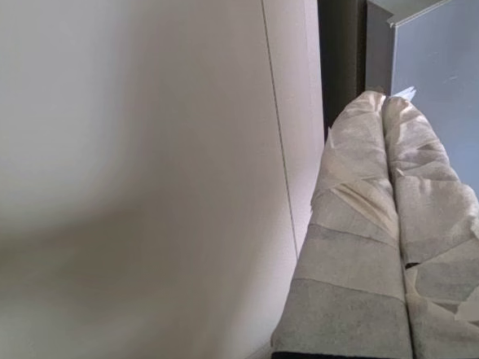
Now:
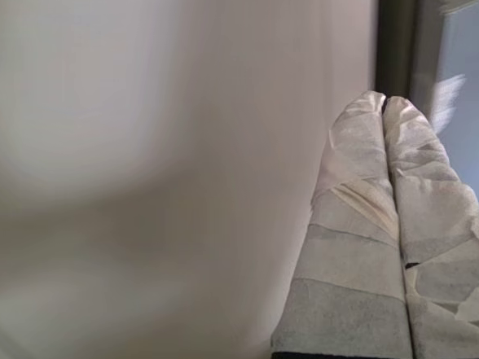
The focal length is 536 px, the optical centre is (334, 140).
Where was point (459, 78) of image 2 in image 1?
[410, 90]
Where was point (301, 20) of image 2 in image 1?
[241, 41]
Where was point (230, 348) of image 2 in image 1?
out of view
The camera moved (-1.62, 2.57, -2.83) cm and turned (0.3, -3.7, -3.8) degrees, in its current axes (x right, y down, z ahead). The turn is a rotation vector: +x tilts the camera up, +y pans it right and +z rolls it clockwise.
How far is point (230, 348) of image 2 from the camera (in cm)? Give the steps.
Match in image 1: out of view, so can't triangulate
Depth by eye ~ 94.5 cm
